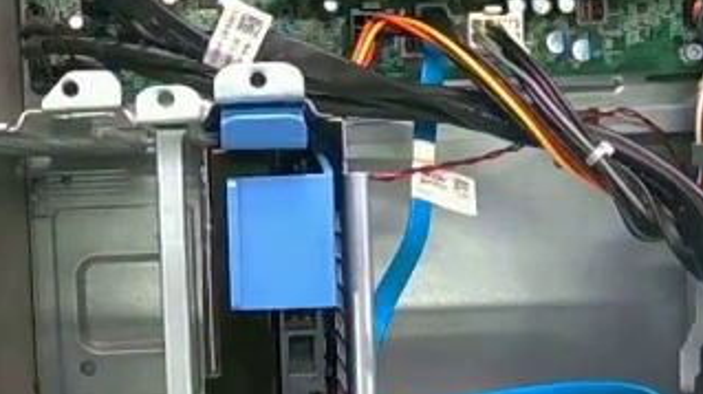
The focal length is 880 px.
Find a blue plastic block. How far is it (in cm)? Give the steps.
Location: (278, 212)
Edges: (280, 178), (283, 310)
Span in the image = √((283 − 280)² + (310 − 178)²) = 132 px
Physical span ≈ 2.6 cm
Distance = focal length × physical span ÷ span in the image = 880 × 2.6 ÷ 132 = 17.3 cm
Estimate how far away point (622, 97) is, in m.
0.322
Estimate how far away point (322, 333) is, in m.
0.178
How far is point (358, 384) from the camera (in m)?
0.184
